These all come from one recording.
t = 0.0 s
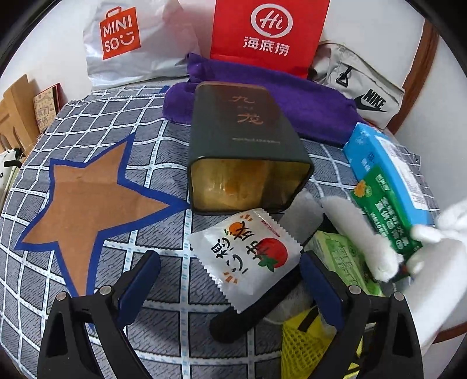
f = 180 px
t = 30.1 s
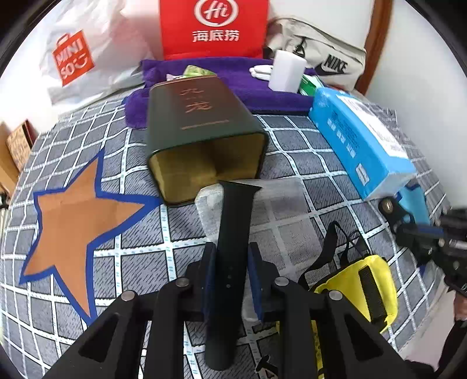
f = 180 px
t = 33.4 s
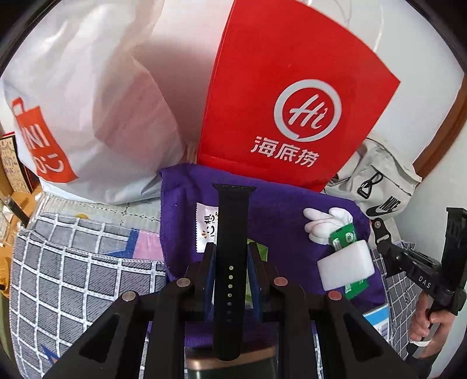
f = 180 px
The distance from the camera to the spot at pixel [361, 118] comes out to 16.8 cm.
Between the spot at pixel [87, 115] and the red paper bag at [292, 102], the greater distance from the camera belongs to the red paper bag at [292, 102].
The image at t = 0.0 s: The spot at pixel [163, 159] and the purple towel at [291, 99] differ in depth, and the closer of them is the spot at pixel [163, 159].
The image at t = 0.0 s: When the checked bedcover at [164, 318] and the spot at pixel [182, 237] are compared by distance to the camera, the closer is the checked bedcover at [164, 318].
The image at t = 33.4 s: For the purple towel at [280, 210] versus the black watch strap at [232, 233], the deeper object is the purple towel.
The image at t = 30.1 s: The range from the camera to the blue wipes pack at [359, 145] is 15.0 cm.
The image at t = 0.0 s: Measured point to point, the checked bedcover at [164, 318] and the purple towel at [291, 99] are 36.8 cm apart.
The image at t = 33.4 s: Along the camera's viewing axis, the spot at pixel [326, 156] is 22.6 cm out.
